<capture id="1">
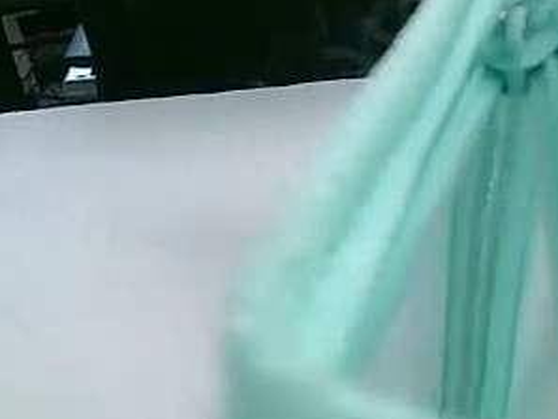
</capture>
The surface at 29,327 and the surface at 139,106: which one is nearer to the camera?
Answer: the surface at 29,327
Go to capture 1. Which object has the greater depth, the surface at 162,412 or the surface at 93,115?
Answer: the surface at 93,115
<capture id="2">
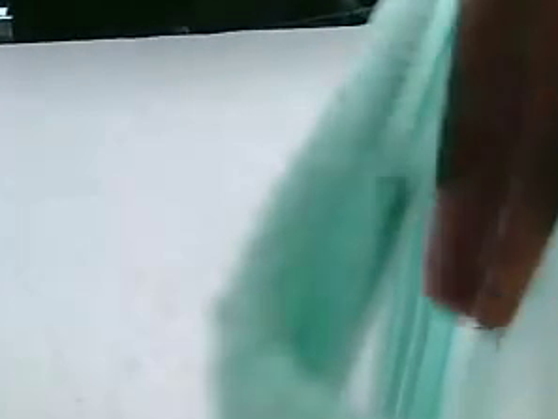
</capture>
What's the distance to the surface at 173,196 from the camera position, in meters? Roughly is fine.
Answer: 0.38 meters
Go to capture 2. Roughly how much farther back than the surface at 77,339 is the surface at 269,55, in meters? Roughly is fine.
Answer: 0.13 meters
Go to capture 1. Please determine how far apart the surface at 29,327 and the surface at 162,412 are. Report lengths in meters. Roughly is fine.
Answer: 0.08 meters
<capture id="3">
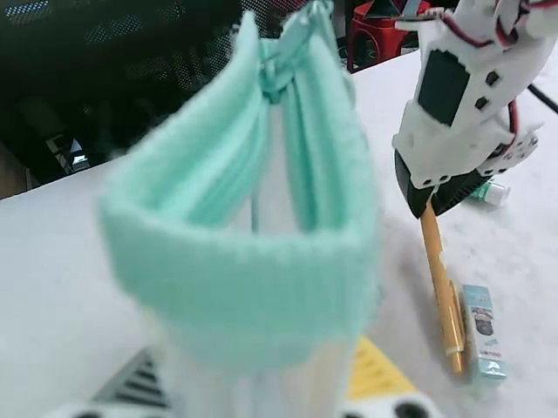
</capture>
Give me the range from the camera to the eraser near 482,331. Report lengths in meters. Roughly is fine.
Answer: 0.23 meters
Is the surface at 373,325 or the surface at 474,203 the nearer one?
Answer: the surface at 373,325
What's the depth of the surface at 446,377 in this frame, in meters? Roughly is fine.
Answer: 0.23 meters
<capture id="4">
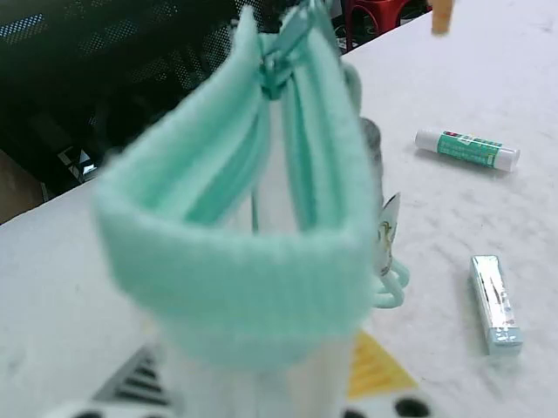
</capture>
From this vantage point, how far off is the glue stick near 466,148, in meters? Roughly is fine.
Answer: 0.31 meters
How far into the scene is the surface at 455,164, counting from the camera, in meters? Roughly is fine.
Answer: 0.33 meters
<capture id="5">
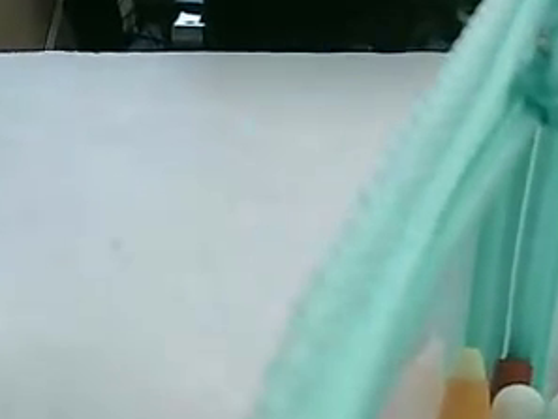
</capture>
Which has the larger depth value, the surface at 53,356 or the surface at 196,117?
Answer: the surface at 196,117
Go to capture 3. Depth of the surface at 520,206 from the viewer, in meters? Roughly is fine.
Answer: 0.31 meters
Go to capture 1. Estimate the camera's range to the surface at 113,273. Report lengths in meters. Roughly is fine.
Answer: 0.39 meters
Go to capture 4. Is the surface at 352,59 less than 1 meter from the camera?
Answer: yes
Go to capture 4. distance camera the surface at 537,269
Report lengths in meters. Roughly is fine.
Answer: 0.25 meters
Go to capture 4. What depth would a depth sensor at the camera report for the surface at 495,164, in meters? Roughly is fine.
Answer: 0.30 meters
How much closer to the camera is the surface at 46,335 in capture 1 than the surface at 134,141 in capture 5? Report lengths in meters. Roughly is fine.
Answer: 0.07 meters
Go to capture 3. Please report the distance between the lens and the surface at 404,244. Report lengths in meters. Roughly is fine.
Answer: 0.30 meters
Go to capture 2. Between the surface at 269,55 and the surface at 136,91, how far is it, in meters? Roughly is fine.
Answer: 0.07 meters
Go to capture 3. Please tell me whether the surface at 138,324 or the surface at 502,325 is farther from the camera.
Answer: the surface at 138,324
